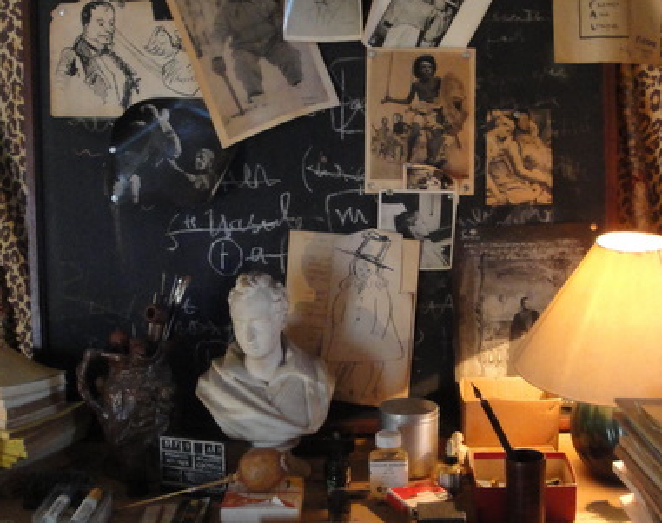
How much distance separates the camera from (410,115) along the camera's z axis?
181 cm

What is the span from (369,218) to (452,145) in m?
0.21

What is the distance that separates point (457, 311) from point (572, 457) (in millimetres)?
340

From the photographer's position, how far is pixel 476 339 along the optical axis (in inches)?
73.3

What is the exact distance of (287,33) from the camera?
1.78 meters

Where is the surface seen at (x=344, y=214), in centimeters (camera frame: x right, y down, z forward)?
(3, -9, 184)

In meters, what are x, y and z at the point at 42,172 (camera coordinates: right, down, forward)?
(-0.55, -0.17, 1.85)

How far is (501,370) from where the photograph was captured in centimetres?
187

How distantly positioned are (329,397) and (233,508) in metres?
0.30

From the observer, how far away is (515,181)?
72.1 inches

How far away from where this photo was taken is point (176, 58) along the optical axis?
180 cm

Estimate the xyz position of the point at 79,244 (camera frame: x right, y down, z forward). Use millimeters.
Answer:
(-484, -33, 1860)

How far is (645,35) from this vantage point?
1.81 meters

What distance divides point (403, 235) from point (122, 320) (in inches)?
22.3

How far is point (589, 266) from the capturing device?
1.57 meters

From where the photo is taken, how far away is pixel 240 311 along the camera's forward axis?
161cm

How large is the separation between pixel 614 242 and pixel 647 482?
43 cm

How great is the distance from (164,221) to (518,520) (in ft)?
2.78
